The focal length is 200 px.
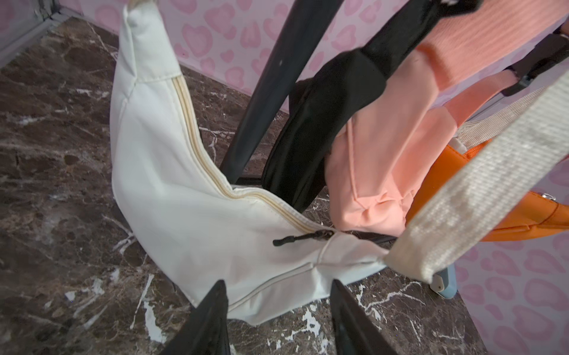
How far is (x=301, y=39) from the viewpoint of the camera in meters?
0.121

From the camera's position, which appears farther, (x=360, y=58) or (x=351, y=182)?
(x=351, y=182)

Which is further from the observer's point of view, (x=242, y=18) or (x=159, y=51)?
(x=242, y=18)

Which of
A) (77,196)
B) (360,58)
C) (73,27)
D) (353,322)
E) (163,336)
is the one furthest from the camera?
(73,27)

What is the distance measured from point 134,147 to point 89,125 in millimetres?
264

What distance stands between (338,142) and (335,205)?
1.88 inches

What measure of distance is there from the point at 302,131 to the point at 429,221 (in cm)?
9.8

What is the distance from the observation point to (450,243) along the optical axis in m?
0.089

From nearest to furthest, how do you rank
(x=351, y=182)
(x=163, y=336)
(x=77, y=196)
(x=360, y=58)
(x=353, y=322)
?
1. (x=353, y=322)
2. (x=360, y=58)
3. (x=351, y=182)
4. (x=163, y=336)
5. (x=77, y=196)

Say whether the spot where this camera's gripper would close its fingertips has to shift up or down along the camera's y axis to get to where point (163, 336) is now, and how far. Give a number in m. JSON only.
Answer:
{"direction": "down", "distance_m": 0.130}

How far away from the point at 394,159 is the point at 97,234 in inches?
13.59

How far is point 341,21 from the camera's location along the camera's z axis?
1.634 ft

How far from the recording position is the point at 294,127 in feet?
0.516

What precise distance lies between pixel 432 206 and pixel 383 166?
4.9 cm

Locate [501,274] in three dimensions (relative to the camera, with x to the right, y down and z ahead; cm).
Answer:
(66.3, 27.3, 59.1)

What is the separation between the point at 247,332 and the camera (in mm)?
285

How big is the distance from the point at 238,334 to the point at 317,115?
29.5 centimetres

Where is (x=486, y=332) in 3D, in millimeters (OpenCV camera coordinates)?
(616, 432, 586)

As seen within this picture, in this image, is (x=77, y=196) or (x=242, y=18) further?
(x=242, y=18)

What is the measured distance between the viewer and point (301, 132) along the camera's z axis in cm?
15.7

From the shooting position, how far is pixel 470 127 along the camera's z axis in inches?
10.66

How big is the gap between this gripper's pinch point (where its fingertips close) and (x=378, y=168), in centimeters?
9.8

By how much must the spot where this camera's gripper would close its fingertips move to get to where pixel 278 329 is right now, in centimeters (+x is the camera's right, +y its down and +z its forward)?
(0.0, 17.0, 21.1)

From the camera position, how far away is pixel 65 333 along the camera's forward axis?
0.206 m

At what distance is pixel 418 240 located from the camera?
9.5 cm

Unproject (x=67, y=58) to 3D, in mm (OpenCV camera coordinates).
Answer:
(-389, -206, 366)

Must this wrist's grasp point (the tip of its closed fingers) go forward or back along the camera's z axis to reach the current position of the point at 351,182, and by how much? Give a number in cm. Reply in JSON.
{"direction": "forward", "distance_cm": 4.9}
